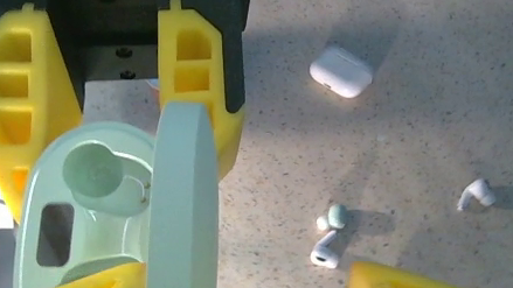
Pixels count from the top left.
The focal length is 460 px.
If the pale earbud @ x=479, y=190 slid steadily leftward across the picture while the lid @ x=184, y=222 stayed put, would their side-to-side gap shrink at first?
yes
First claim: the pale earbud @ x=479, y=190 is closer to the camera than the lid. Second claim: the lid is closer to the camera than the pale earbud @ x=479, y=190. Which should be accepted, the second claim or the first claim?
the second claim
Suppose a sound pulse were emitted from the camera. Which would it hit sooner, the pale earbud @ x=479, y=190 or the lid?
the lid
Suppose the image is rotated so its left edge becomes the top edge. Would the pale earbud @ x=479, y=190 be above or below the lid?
below
